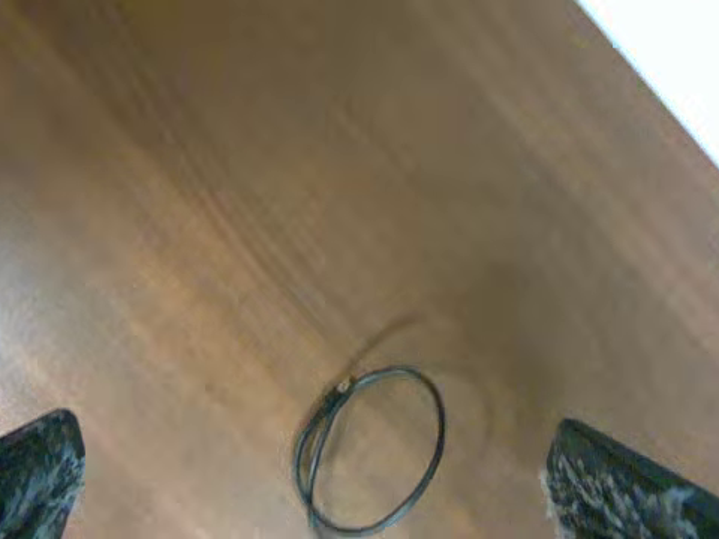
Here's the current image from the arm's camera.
Prompt: Is the camera more than 40mm away from the surface at 625,466?
Response: yes

Prompt: Is the camera more than 700mm away from the surface at 703,180?
Response: no

Prompt: Is the camera more than 800mm away from the surface at 312,213?
Response: no

Prompt: Is the camera more than 1000mm away from the surface at 583,385?
Response: no

Prompt: Is the camera more than 200mm away from the surface at 388,421?
Response: yes

Prompt: Is the camera more than 900mm away from the surface at 490,428?
Response: no

Prompt: Can you tell how far the surface at 682,360 is from the camera, in millimeters?
Response: 486mm from the camera.

